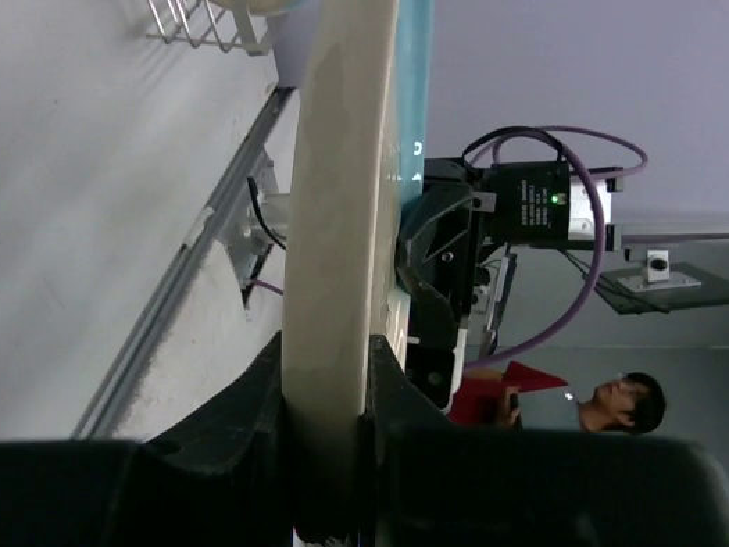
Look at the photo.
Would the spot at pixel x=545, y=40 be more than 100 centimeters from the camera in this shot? No.
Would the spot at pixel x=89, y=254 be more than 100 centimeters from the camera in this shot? No.
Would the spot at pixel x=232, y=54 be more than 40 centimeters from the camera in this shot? Yes.
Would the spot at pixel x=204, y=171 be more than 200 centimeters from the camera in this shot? No.
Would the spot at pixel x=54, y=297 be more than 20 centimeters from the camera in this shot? Yes.
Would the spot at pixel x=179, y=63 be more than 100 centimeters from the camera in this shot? No.
